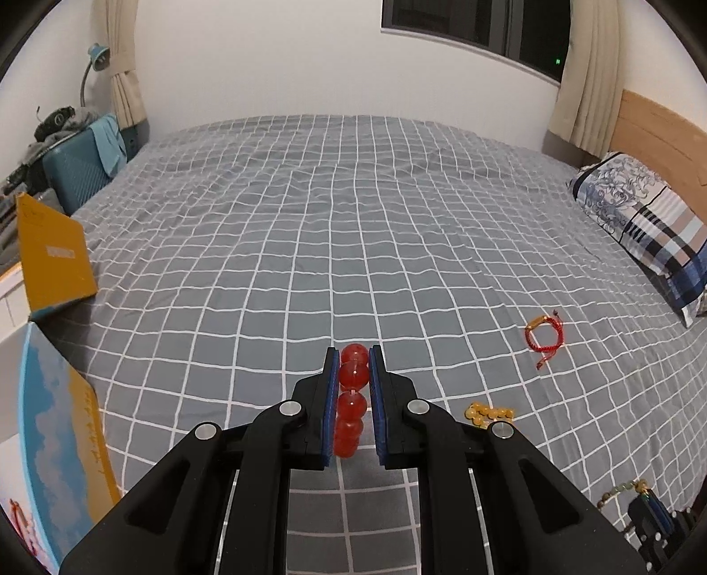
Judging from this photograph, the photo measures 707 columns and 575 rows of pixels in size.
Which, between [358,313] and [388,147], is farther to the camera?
[388,147]

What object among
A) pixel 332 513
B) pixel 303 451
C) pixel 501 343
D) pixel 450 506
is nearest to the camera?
pixel 450 506

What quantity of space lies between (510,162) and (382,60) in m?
0.58

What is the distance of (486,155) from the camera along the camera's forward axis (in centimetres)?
75.8

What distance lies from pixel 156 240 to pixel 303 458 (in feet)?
1.62

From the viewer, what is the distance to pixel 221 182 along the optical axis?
1.869ft

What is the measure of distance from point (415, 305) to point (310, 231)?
21.3cm

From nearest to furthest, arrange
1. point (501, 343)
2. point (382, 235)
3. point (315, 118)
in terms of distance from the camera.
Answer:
point (501, 343) < point (382, 235) < point (315, 118)

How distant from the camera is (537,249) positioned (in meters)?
0.45

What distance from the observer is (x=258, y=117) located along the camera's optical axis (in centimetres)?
82.3

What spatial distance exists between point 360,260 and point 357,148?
19.19 inches

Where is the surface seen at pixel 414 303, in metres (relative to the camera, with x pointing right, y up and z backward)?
(0.072, -0.019, -0.319)

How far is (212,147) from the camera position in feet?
2.29

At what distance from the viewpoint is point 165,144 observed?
73.9 centimetres

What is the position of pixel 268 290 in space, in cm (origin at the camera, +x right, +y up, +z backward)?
(-10.1, -0.3, -31.8)

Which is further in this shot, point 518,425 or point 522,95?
point 522,95

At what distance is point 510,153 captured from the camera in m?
0.82

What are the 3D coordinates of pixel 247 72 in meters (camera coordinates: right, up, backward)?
(-0.382, 0.780, -0.710)

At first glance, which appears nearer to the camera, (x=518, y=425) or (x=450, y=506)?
(x=450, y=506)

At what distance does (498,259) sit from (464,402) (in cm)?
28.3

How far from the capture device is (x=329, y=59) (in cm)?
71.4

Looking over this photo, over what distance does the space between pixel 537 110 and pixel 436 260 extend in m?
1.06

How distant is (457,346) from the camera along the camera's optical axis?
10.74 inches
